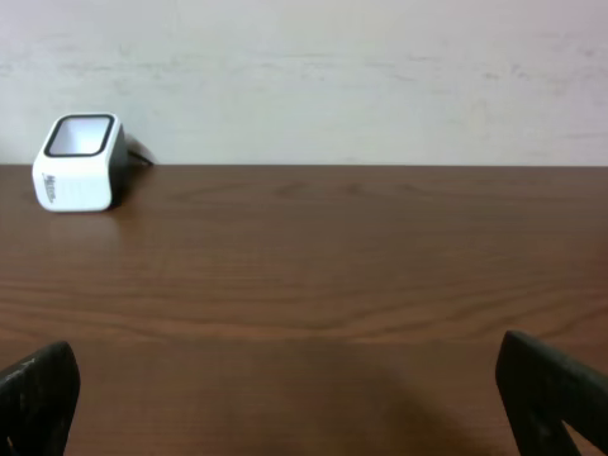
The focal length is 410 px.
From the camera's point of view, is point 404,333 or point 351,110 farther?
point 351,110

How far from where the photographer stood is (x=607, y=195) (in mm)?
546

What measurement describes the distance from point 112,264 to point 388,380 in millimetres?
279

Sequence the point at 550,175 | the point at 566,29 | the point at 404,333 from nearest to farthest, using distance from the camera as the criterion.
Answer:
the point at 404,333 → the point at 566,29 → the point at 550,175

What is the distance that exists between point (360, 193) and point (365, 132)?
10.8 cm

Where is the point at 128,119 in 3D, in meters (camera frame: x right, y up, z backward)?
(-0.248, 0.153, -0.566)

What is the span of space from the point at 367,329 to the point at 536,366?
0.821ft

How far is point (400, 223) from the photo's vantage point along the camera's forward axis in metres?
0.470

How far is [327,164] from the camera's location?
612 millimetres

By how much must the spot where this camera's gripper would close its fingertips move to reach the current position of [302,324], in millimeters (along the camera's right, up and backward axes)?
(4, -43, -237)

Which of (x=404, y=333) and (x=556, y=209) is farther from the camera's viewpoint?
(x=556, y=209)

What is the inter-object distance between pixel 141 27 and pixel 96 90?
0.108m

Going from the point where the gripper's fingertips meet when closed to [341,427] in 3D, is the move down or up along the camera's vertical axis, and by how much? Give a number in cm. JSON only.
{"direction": "down", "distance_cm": 8.9}

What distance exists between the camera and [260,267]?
0.394 m

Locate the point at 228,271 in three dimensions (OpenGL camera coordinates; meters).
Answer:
(-0.072, -0.042, -0.389)

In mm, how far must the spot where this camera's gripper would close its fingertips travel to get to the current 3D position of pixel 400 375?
221

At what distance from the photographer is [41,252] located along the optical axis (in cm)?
40.7

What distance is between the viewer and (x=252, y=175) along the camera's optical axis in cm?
57.6

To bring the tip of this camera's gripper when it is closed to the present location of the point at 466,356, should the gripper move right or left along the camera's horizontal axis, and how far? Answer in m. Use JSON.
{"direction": "right", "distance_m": 0.125}

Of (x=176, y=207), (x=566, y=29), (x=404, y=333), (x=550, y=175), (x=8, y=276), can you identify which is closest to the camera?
(x=404, y=333)

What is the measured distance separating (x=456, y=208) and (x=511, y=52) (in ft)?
0.731

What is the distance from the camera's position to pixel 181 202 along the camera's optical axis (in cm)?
50.6

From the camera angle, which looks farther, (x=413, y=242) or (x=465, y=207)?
(x=465, y=207)

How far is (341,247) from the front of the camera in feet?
1.400

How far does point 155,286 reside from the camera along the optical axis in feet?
1.203

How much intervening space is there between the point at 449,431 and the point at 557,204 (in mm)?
375

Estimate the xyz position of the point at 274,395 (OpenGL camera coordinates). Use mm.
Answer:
(-20, -112, -274)
